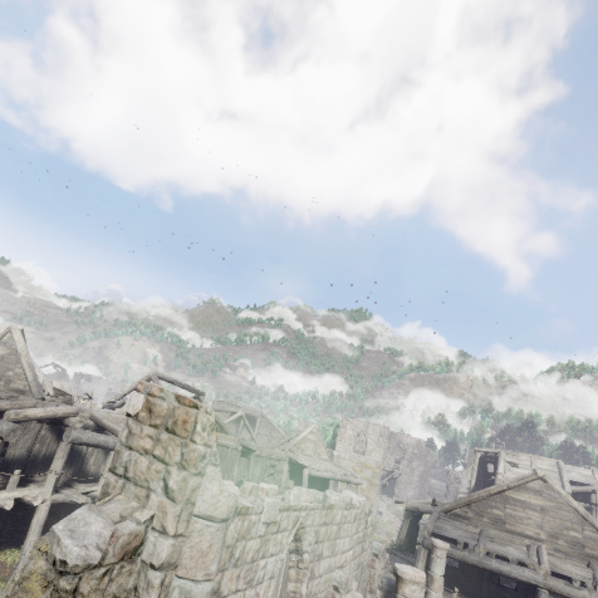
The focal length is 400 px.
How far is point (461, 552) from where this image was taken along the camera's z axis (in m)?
16.8

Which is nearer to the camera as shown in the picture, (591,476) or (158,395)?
(158,395)

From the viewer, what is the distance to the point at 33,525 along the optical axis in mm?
12847

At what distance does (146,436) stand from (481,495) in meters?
19.7

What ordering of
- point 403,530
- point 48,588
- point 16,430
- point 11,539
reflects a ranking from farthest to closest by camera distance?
point 403,530
point 11,539
point 16,430
point 48,588

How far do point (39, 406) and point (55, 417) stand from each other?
219 centimetres

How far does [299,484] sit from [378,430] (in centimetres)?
1930

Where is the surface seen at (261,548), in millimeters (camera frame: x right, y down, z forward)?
(-690, 4618, 6953)

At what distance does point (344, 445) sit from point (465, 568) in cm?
3317

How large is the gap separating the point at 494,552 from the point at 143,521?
17754 mm

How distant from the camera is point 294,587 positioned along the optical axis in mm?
8803

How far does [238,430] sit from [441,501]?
38256mm

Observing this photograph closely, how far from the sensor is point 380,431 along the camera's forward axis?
4996 centimetres

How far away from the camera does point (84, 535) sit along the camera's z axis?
382 cm

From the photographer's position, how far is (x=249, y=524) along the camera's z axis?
651 cm

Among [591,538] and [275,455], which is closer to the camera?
[591,538]

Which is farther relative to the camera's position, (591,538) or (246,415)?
(246,415)

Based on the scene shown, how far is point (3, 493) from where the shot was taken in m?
12.3

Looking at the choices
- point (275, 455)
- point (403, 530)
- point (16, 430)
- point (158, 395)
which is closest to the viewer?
point (158, 395)

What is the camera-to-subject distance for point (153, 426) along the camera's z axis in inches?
196

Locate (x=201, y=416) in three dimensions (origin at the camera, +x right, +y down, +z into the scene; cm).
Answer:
(-121, 149, 478)

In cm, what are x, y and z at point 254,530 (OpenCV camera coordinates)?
(-79, 412, 668)

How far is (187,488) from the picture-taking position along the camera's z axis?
14.8 feet
